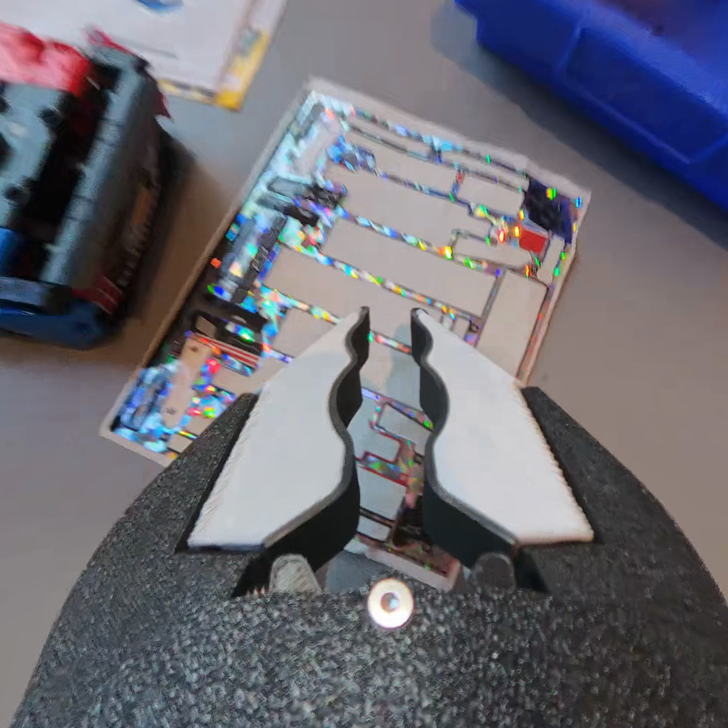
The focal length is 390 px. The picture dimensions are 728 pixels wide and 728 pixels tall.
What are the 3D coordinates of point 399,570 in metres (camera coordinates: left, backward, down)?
(-0.015, -0.161, 0.084)

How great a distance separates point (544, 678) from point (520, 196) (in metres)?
0.20

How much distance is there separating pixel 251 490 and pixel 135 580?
20 millimetres

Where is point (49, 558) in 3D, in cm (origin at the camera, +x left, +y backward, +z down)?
(12.3, -16.8, 7.7)

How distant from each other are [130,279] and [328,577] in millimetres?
153

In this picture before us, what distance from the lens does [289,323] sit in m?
0.18

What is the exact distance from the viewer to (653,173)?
19.0 centimetres

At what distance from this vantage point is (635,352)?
0.17m

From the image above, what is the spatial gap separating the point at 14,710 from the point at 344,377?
184 mm

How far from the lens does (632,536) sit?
2.42 inches

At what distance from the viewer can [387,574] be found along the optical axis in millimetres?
160

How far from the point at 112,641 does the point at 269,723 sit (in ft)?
0.08

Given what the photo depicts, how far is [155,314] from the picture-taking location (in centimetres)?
18.5

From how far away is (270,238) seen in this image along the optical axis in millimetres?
190

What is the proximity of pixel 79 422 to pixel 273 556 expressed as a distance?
154 millimetres

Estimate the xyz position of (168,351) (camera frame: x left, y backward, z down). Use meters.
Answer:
(0.086, -0.181, -0.006)

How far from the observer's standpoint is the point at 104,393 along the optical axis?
17.9 centimetres

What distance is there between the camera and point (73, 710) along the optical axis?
4.9cm
